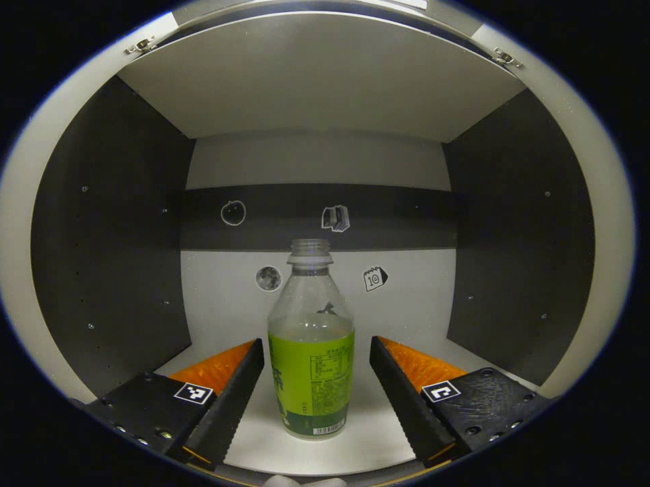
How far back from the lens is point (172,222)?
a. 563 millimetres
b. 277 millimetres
b
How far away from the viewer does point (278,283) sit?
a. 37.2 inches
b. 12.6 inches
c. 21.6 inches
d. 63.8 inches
b
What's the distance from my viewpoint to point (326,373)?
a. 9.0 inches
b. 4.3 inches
b
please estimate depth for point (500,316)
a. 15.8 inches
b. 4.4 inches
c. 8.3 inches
c
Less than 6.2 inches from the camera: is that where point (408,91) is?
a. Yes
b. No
b
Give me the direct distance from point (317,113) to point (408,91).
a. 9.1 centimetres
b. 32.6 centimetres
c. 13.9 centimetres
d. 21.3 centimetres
c
